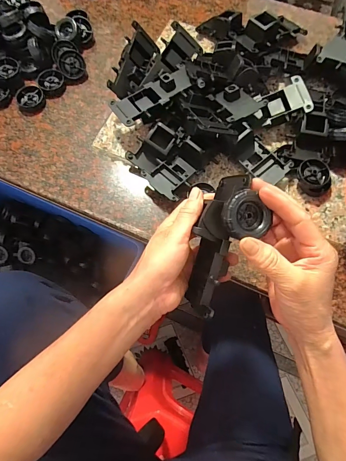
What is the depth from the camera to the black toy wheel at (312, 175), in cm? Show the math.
Edges: (314, 158), (314, 197)
True size across the view ≈ 6.1 cm
Size in the image = 197 − 158 = 39 px
Focal length ≈ 310 px
Distance = focal length × true size ÷ size in the image = 310 × 6.1 ÷ 39 = 48.5 cm
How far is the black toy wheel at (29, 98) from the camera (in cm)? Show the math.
Edges: (30, 85), (30, 116)
True size across the view ≈ 5.6 cm
Size in the image = 116 − 85 = 31 px
Distance = focal length × true size ÷ size in the image = 310 × 5.6 ÷ 31 = 56.0 cm
